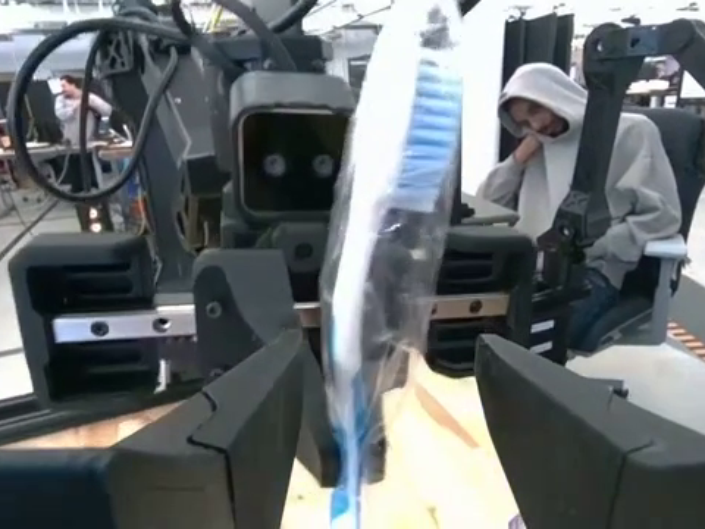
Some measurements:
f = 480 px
Of pixel (x=250, y=469) and pixel (x=453, y=329), the more remote from the camera is pixel (x=453, y=329).
In camera coordinates, pixel (x=673, y=122) has a depth of 142.7 centimeters.
From the camera's viewpoint, the closer of pixel (x=445, y=296) and pixel (x=651, y=168) is pixel (x=445, y=296).
Pixel (x=257, y=438) sits 7.0 centimeters from the camera.
In camera coordinates, pixel (x=567, y=385) has a depth of 7.8 centimeters.
In the real scene, pixel (x=673, y=122) and pixel (x=250, y=469) are separated by 173.4 centimeters, point to point.
